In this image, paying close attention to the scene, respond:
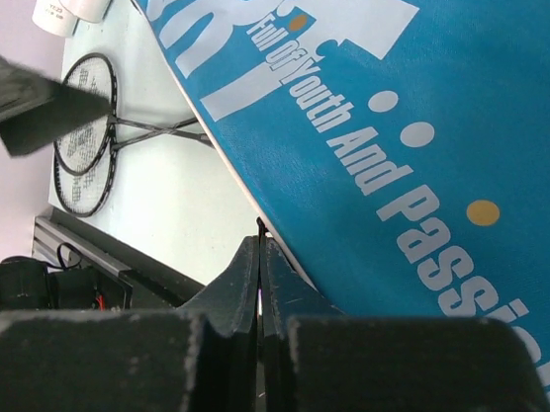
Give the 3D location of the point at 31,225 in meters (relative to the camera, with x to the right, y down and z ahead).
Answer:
(-0.509, 0.041, 0.775)

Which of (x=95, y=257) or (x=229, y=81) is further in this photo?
(x=95, y=257)

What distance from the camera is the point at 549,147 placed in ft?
0.474

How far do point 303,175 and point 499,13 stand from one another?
0.360 ft

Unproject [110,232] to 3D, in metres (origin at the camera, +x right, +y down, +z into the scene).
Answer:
(-0.247, 0.039, 0.564)

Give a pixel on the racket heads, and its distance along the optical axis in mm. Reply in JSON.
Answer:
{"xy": [86, 146], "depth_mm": 595}

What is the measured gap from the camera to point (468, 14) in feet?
0.559

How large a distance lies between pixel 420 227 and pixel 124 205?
47.2cm

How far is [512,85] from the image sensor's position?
156mm

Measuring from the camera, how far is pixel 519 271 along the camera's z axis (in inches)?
5.37

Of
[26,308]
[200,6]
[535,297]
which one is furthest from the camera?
[26,308]

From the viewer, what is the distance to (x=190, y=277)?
0.436m

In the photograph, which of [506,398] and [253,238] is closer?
[506,398]

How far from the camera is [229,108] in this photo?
0.190 m

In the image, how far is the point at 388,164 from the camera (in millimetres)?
161

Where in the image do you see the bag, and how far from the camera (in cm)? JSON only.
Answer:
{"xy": [387, 108], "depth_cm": 17.0}

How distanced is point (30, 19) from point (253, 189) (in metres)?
0.767

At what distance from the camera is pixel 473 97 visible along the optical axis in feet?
0.525
